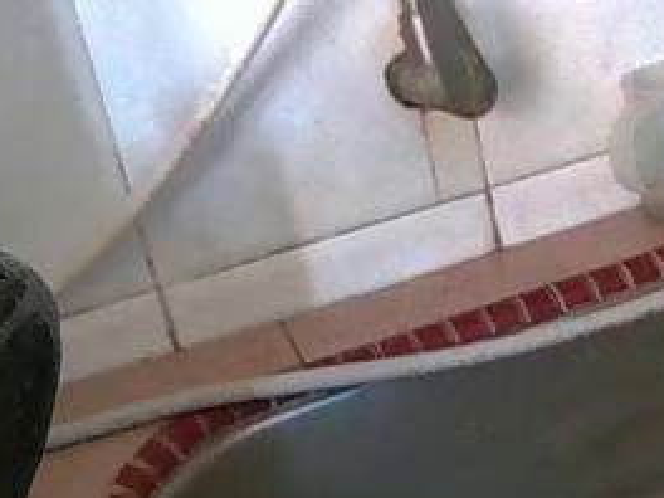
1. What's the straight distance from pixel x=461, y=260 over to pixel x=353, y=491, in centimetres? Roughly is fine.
15 centimetres
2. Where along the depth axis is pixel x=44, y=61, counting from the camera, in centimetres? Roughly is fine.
48 centimetres
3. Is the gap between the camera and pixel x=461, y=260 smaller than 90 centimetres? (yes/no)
yes
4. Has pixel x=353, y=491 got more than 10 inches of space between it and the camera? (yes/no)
yes
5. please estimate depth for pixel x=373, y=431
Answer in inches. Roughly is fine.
19 inches
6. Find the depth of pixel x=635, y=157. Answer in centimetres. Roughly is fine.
54 centimetres
